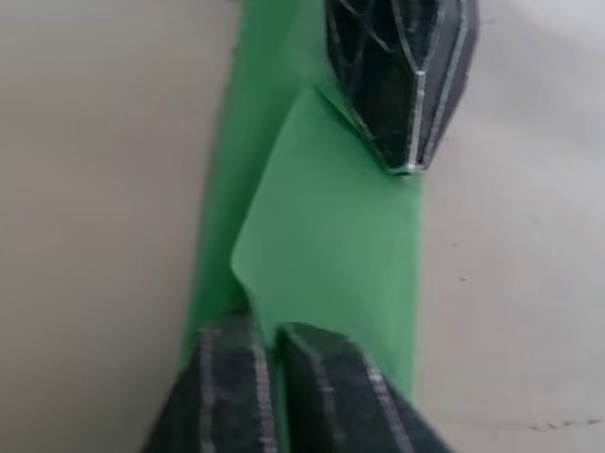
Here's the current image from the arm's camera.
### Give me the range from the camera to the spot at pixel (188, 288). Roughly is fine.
109 mm

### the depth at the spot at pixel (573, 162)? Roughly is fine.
194 mm

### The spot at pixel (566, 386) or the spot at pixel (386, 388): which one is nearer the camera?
the spot at pixel (386, 388)

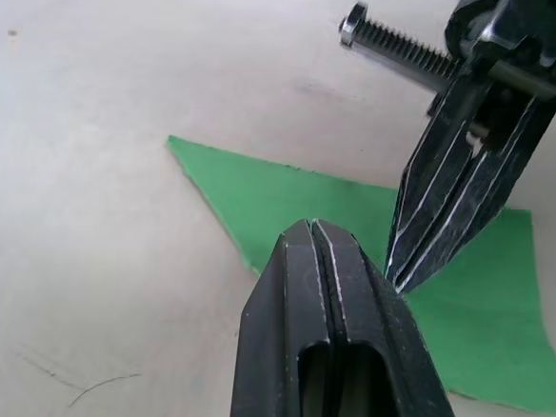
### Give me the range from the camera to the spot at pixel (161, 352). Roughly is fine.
116 mm

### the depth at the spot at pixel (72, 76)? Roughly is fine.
180 mm

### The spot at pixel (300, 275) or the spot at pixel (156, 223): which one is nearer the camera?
the spot at pixel (300, 275)

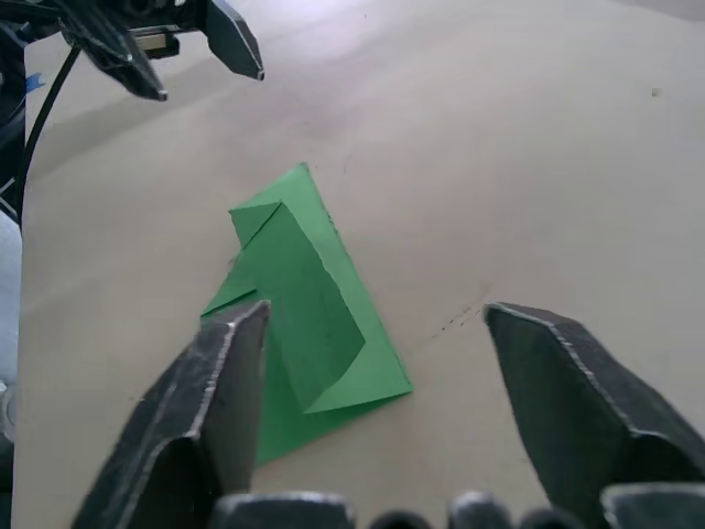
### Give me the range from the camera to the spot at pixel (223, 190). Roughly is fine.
255 mm

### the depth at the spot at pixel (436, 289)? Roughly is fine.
175 mm

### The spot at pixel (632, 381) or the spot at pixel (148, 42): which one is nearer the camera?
the spot at pixel (632, 381)

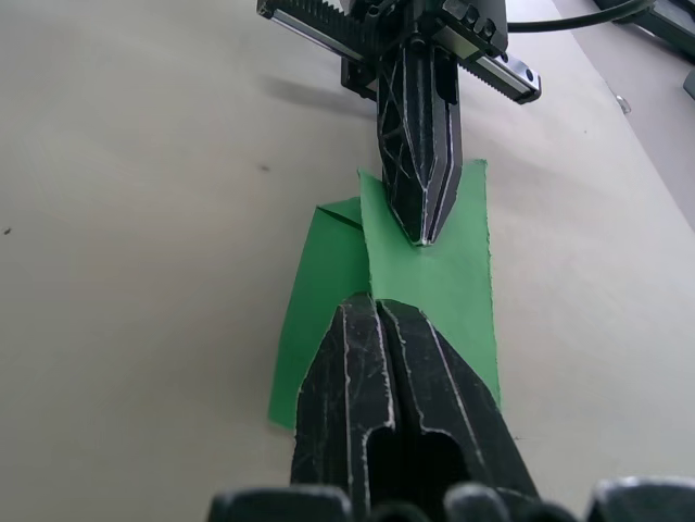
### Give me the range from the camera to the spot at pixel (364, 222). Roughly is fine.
137 mm

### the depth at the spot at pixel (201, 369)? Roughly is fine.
105 mm

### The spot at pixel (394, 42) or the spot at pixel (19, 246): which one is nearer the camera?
the spot at pixel (19, 246)

